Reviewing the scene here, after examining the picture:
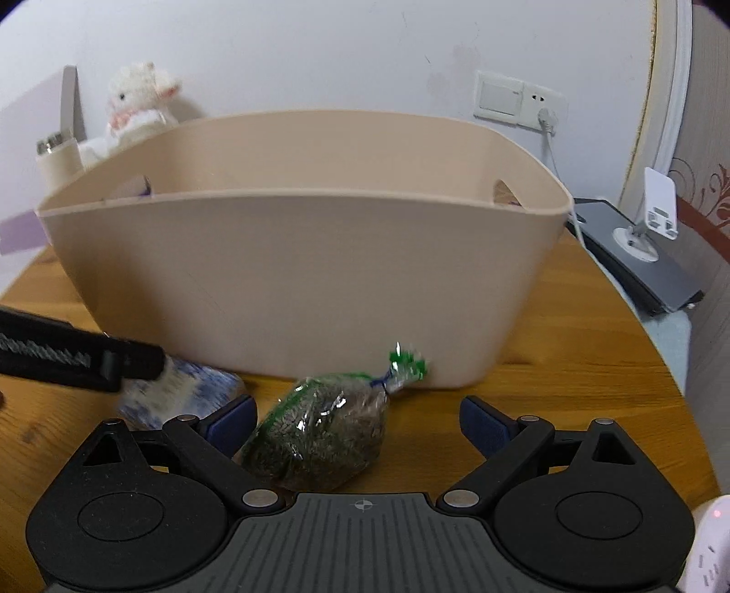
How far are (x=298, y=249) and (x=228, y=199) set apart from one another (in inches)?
1.18

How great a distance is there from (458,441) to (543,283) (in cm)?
18.7

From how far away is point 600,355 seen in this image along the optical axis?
21.4 cm

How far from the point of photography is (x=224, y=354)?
164mm

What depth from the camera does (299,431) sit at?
0.385 feet

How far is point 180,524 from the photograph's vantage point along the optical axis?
4.5cm

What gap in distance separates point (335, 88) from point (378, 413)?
0.56 m

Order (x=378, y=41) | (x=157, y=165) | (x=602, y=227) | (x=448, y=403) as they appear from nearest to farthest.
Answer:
(x=448, y=403) < (x=157, y=165) < (x=378, y=41) < (x=602, y=227)

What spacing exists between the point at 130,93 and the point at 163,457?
1.904 feet

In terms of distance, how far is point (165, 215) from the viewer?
0.10 metres

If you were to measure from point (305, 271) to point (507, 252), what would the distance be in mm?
74

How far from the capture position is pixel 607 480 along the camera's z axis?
0.173 ft

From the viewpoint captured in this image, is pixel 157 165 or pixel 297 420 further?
pixel 157 165

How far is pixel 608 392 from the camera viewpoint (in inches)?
7.42

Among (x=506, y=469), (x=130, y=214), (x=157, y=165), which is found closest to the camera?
(x=506, y=469)

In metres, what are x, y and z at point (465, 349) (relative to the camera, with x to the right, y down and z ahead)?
(0.048, 0.014, 0.154)

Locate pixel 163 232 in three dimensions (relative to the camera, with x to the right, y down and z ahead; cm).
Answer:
(-7.5, -3.3, 11.1)

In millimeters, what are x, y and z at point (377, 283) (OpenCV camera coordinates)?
(6, -13, 125)

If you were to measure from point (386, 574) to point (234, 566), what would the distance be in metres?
0.02

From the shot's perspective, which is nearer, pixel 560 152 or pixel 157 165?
pixel 157 165

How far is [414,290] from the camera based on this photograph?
127 mm

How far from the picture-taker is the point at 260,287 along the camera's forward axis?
0.13m

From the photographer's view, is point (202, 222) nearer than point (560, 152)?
Yes
